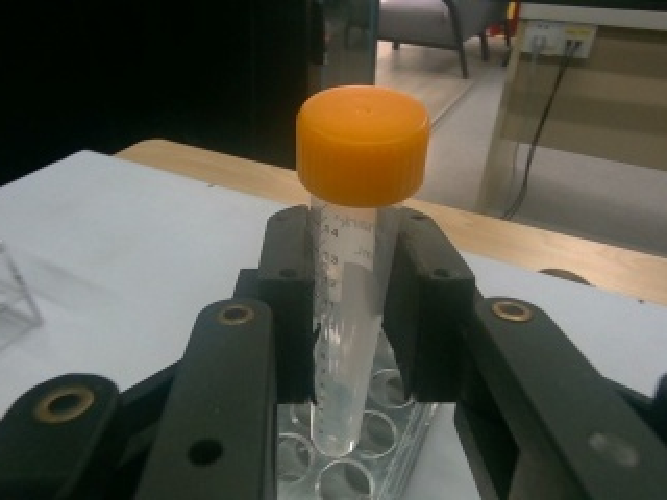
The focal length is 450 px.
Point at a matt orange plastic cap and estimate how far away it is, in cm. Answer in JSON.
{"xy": [361, 123], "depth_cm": 6.4}
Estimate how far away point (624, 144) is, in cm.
125.7
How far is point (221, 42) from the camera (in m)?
1.273
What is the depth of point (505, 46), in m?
3.806
